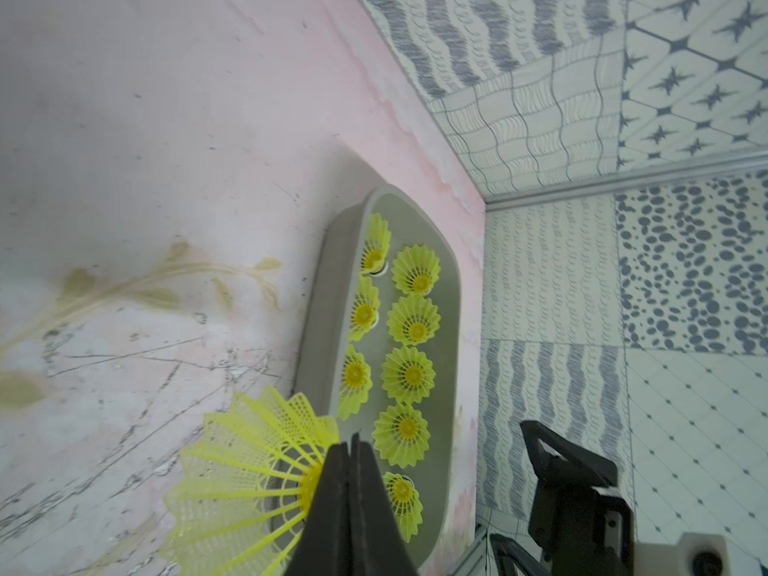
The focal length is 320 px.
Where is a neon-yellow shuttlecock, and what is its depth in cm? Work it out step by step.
Location: (401, 426)
Opposite edges: (385, 459), (418, 410)
Apparent span = sqrt((418 - 385)^2 + (459 - 410)^2) = 59 px
Physical span: about 6.6 cm
Distance from the camera = focal length * physical span / apparent span = 320 * 6.6 / 59 = 35.8 cm
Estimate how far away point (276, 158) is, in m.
0.283
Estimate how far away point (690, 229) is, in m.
0.634
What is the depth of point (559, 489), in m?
0.289
